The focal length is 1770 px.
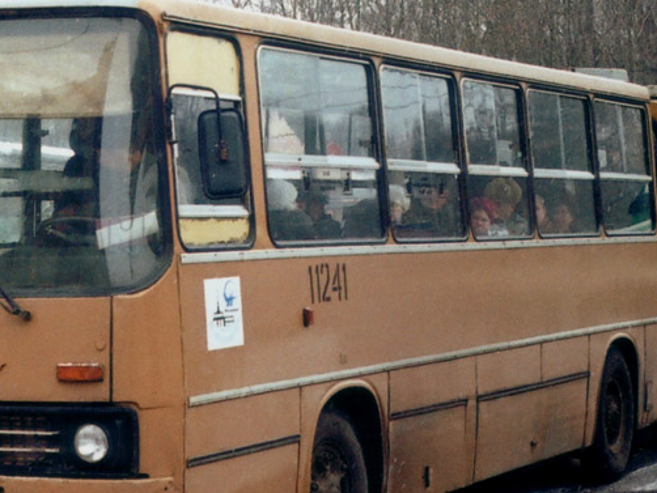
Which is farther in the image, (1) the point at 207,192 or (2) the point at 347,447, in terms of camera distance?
(2) the point at 347,447

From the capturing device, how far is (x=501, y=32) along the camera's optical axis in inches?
2075

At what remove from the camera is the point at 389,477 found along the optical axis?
9.39 metres

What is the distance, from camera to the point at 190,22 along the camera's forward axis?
7821mm

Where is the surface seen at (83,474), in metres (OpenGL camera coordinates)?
(-1.00, -0.93, -7.23)

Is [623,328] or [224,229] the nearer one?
[224,229]

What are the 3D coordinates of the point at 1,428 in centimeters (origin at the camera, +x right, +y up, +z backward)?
(-136, -76, -733)

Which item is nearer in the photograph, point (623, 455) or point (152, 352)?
point (152, 352)

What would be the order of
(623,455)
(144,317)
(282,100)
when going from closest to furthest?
(144,317) < (282,100) < (623,455)

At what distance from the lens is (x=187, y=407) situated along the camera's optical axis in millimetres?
7447

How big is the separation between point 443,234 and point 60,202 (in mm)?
3438

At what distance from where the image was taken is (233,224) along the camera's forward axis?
26.2 ft

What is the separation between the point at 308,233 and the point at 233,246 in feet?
2.60

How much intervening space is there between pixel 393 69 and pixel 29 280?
317 centimetres

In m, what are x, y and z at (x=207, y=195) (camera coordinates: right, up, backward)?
(-0.53, 0.22, -7.66)

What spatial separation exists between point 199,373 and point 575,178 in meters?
5.73

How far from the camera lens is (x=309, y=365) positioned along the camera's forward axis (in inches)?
338

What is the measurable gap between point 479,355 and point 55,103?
4.05 metres

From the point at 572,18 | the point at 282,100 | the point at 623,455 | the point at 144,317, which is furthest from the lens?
the point at 572,18

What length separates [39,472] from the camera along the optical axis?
725 cm

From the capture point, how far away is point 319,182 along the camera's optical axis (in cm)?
889

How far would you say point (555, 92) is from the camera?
40.8 feet

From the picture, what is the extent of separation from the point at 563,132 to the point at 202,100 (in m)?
5.17
